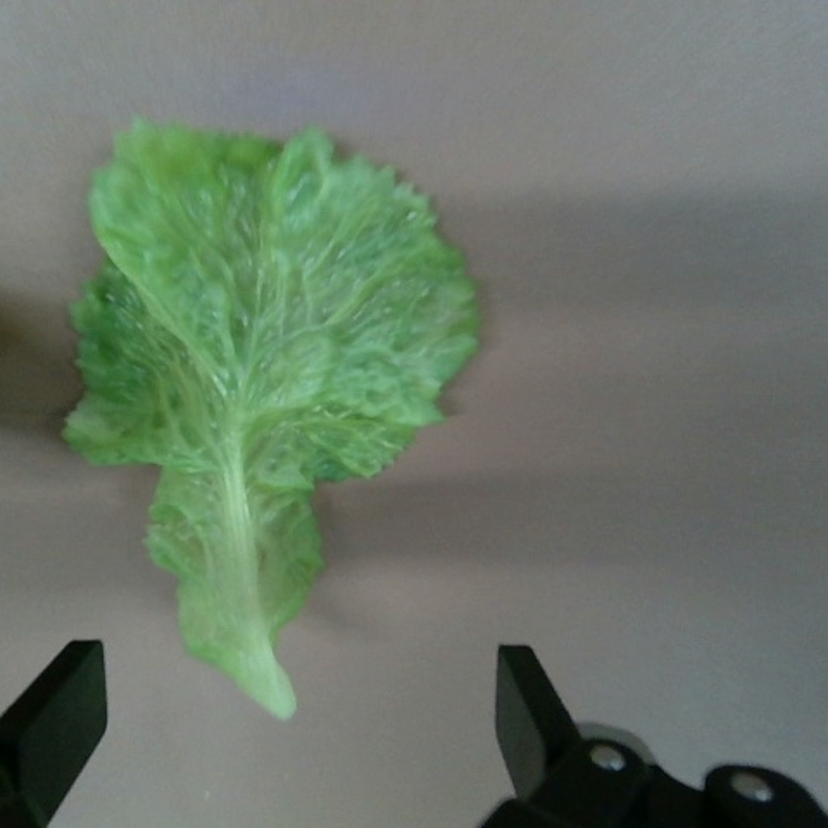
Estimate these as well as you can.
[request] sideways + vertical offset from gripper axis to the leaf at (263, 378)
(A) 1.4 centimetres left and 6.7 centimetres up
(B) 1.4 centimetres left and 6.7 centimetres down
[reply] (A)
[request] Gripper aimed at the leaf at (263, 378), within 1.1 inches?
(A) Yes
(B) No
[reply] (B)
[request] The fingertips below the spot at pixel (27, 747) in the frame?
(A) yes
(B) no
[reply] (B)
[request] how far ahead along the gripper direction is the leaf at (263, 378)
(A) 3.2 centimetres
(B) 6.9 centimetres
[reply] (A)
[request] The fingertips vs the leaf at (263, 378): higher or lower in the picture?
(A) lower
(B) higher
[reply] (A)
